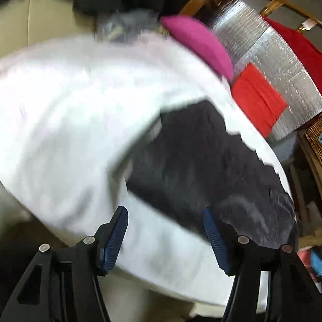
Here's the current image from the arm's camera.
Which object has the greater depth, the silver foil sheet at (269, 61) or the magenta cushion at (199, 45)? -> silver foil sheet
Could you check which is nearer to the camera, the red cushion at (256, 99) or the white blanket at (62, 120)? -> white blanket
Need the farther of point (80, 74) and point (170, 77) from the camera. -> point (170, 77)
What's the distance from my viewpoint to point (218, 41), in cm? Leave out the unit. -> 52.9
